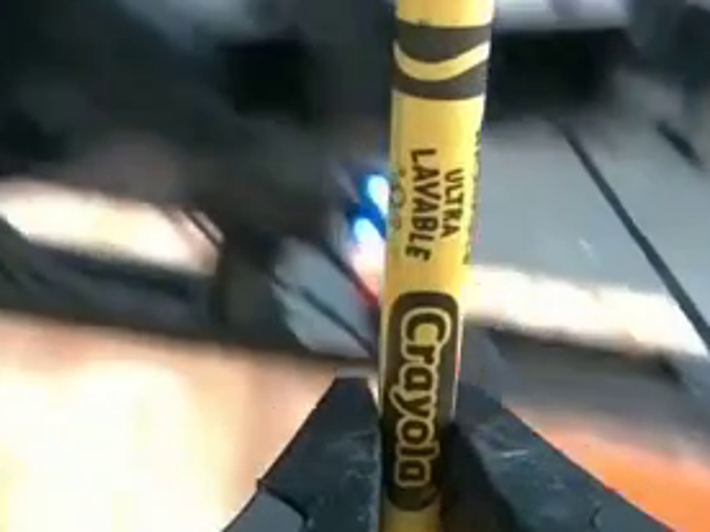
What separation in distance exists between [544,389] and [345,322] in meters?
0.150

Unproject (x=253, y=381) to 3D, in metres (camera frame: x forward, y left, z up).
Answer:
(0.548, 0.067, -0.076)

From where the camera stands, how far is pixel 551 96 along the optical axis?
0.180 meters

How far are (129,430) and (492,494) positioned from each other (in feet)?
1.417

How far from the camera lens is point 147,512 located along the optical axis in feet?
1.396

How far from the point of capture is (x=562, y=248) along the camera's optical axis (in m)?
2.862

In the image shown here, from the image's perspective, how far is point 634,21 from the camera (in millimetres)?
174

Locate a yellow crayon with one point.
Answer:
[430,168]

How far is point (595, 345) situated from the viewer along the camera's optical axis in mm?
668

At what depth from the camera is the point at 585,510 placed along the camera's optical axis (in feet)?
0.234

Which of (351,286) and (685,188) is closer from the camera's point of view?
(351,286)

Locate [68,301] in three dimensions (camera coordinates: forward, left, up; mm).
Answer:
(553, 190, -24)

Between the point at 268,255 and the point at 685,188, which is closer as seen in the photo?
the point at 268,255

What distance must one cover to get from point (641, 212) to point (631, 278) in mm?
722

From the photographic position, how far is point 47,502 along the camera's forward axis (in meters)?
0.418

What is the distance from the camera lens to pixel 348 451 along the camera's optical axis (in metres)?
0.083

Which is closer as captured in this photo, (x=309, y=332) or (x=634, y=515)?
(x=634, y=515)

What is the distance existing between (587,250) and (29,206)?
2465 millimetres
